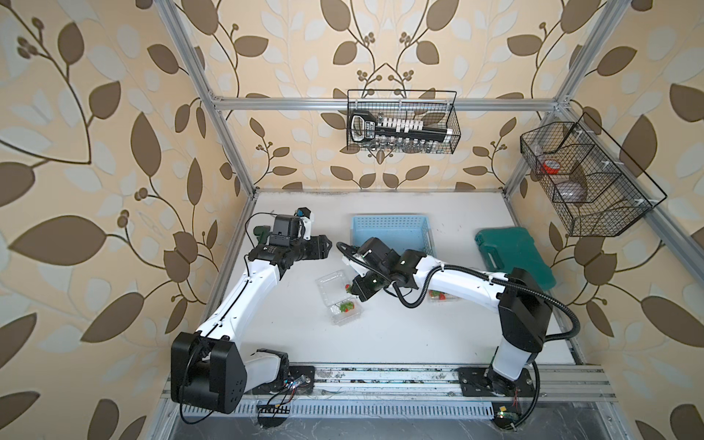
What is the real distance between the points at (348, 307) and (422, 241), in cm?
39.0
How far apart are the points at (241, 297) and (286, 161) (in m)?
0.774
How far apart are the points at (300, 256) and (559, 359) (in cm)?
81.0
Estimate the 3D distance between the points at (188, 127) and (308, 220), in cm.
49.2
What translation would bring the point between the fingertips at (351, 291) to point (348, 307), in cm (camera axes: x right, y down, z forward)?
-1.2, 6.6, 5.5
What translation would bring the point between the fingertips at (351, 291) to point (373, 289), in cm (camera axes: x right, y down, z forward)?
6.1, -2.9, -9.2
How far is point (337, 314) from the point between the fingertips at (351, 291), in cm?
12.1
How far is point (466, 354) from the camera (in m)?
0.808
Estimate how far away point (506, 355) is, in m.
0.579
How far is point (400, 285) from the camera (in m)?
0.609
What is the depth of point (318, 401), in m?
0.728
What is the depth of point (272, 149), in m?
1.112
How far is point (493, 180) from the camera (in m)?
1.234
